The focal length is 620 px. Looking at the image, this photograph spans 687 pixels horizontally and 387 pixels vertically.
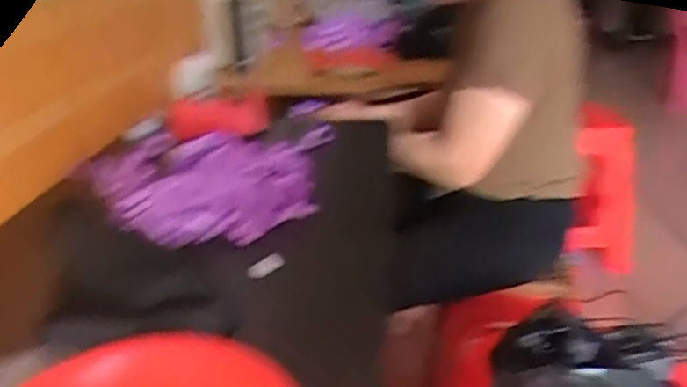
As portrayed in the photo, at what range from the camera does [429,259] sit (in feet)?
4.231

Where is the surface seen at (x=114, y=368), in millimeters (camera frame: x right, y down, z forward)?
(-163, 124, 445)

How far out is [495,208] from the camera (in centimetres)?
114.9

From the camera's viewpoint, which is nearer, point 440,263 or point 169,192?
point 169,192

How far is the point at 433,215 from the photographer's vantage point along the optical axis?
1.201 metres

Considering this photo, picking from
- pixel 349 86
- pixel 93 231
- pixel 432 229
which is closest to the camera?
pixel 93 231

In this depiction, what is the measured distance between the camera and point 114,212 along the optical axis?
0.737 m

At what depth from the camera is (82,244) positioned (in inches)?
26.42

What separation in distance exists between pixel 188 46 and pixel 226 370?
4.136 ft

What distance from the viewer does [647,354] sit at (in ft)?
2.833

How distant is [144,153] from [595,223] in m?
1.304

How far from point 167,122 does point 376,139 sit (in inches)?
14.64

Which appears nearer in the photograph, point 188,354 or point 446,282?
point 188,354

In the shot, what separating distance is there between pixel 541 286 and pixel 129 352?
0.844 meters

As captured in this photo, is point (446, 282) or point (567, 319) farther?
point (446, 282)

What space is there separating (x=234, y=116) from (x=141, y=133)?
18.5cm

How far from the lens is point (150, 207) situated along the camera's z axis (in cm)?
74.9

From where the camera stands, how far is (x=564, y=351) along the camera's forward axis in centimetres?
86.4

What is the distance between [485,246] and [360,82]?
1.656ft

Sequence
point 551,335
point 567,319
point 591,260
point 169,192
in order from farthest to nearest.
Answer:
point 591,260 > point 567,319 > point 551,335 > point 169,192

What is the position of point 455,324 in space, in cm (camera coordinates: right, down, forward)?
(22.8, 26.7, 126.6)

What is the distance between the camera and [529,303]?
114.8cm

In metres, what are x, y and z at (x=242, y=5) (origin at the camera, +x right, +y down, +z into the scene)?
(-0.240, -0.444, 1.475)
